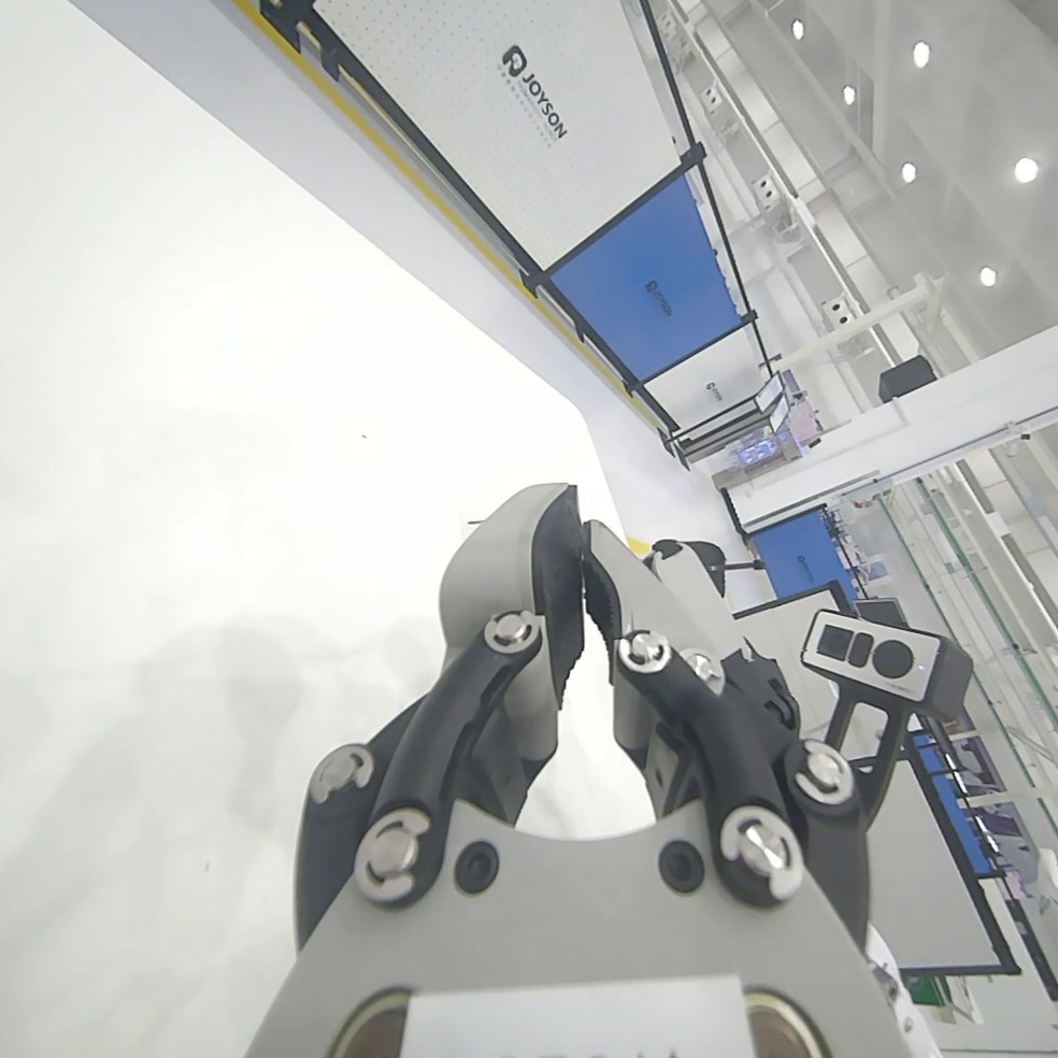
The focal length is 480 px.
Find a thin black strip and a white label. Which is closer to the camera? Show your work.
Thin black strip: at (689, 160), depth: about 176.4 cm
White label: at (656, 1016), depth: about 4.7 cm
Compare the depths: 4.7 < 176.4
Answer: white label
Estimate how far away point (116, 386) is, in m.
0.207
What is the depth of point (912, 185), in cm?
358.2
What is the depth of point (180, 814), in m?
0.178
